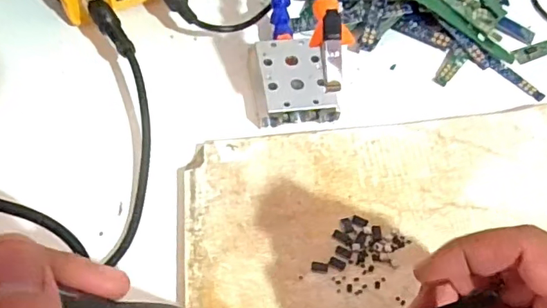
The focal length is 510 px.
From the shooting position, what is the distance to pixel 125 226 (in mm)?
323

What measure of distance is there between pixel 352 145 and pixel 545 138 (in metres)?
0.145

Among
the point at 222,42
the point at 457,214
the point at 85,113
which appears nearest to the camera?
the point at 457,214

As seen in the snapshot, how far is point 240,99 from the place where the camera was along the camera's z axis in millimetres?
388

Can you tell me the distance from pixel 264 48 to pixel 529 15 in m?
0.250

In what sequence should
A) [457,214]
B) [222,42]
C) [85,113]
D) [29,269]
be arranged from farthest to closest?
[222,42]
[85,113]
[457,214]
[29,269]

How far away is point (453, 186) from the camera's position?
346mm

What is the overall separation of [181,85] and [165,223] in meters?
0.113

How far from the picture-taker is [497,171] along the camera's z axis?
355 millimetres

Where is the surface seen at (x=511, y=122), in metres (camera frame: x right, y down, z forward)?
(0.179, -0.024, 0.379)

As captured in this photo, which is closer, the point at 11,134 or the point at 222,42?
the point at 11,134

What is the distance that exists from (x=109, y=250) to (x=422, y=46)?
0.959 ft

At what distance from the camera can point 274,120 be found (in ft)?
1.207

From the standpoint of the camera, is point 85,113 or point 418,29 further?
point 418,29

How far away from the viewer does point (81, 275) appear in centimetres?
16.5

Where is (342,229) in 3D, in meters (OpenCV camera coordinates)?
(0.044, 0.048, 0.321)

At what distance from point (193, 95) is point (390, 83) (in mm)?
155

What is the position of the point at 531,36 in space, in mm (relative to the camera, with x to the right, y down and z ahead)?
(224, -102, 445)

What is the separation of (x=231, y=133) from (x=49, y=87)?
0.142m

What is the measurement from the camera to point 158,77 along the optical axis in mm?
386

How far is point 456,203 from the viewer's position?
0.339m

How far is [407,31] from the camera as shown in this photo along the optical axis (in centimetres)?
42.8

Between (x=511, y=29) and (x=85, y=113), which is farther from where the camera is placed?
(x=511, y=29)
